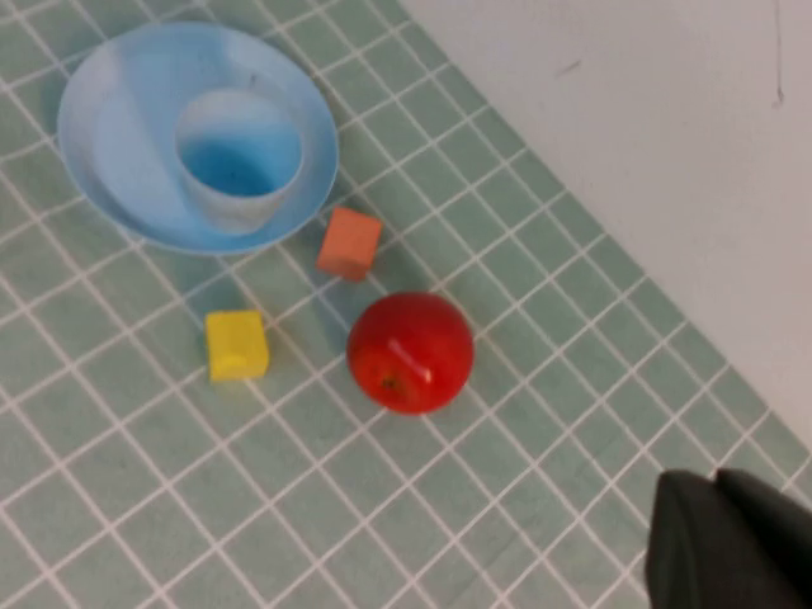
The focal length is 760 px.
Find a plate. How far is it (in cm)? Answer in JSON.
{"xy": [108, 113], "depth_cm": 54.7}
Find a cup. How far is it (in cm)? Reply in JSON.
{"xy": [239, 157], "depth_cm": 56.3}
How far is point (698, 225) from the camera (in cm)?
57.3
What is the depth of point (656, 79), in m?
0.526
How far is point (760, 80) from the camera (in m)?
0.470
